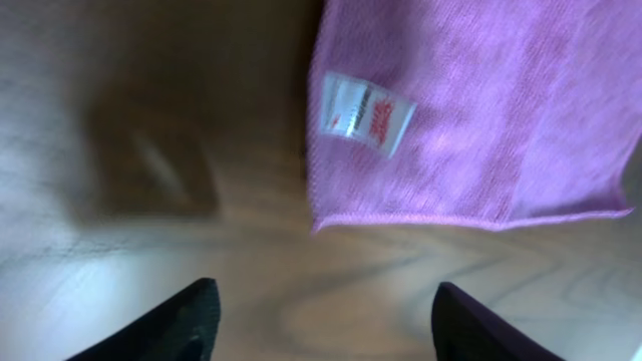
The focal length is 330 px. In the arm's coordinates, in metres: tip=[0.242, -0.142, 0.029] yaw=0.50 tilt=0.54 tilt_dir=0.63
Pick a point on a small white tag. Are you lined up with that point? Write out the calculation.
Small white tag: at (366, 114)
Going straight down, the gripper lands at: (267, 230)
Error right in the picture ≈ 0.037 m
Error up in the picture ≈ 0.044 m
Picture right, in the arm's axes = (cos(yaw), sin(yaw)) = (cos(0.50), sin(0.50)) = (0.878, 0.479)
Picture up, in the arm's axes = (-sin(yaw), cos(yaw)) = (-0.479, 0.878)
Move = error right * picture right + error up * picture up = 0.037 * (0.878, 0.479) + 0.044 * (-0.479, 0.878) = (0.011, 0.056) m
New position = tip + move = (0.242, -0.142) + (0.011, 0.056) = (0.253, -0.086) m
Distance to move = sqrt(0.011^2 + 0.056^2) = 0.057 m
Lined up (within 0.02 m)? 0.057 >= 0.02, so no
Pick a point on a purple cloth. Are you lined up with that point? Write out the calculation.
Purple cloth: at (518, 70)
Going straight down, the gripper lands at: (267, 230)
Error right in the picture ≈ 0.136 m
Error up in the picture ≈ 0.057 m
Picture right, in the arm's axes = (cos(yaw), sin(yaw)) = (cos(0.50), sin(0.50)) = (0.878, 0.479)
Picture up, in the arm's axes = (-sin(yaw), cos(yaw)) = (-0.479, 0.878)
Move = error right * picture right + error up * picture up = 0.136 * (0.878, 0.479) + 0.057 * (-0.479, 0.878) = (0.092, 0.115) m
New position = tip + move = (0.242, -0.142) + (0.092, 0.115) = (0.334, -0.027) m
Distance to move = sqrt(0.092^2 + 0.115^2) = 0.147 m
Lined up (within 0.02 m)? 0.147 >= 0.02, so no
